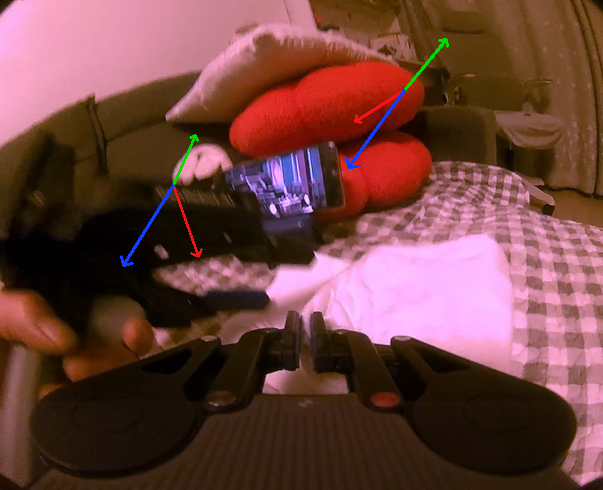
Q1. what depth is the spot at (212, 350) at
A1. 7.8 cm

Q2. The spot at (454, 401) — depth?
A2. 5.0 cm

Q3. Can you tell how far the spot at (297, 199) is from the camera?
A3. 30.3 cm

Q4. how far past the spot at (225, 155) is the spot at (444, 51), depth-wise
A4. 56.8 cm

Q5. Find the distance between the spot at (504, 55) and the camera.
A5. 95.9 cm

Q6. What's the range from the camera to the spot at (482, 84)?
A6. 100.8 cm

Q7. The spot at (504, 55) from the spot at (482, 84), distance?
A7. 33.8 cm

